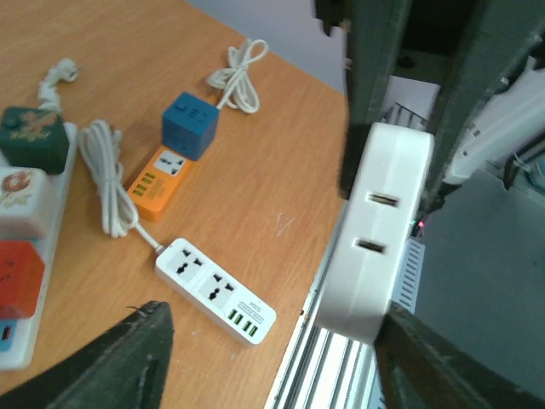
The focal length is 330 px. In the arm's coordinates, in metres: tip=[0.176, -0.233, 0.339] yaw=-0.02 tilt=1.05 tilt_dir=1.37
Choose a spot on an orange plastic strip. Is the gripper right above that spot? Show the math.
Orange plastic strip: pixel (157, 173)
Going straight down, the gripper lands at: (179, 387)
Error right in the image ≈ -0.073 m
Error up in the image ≈ 0.251 m
Image right, in the arm's axes = (cos(yaw), sin(yaw)) = (cos(-0.02), sin(-0.02)) = (1.000, -0.020)
Image up, in the arm's axes = (-sin(yaw), cos(yaw)) = (0.020, 1.000)
Move = error right * image right + error up * image up = -0.073 * (1.000, -0.020) + 0.251 * (0.020, 1.000) = (-0.068, 0.252) m
Target = tip + move = (0.176, -0.233) + (-0.068, 0.252) = (0.108, 0.019) m
Distance to move = sqrt((-0.068)^2 + 0.252^2) = 0.261 m
Lined up (within 0.02 m)? 0.261 >= 0.02, so no
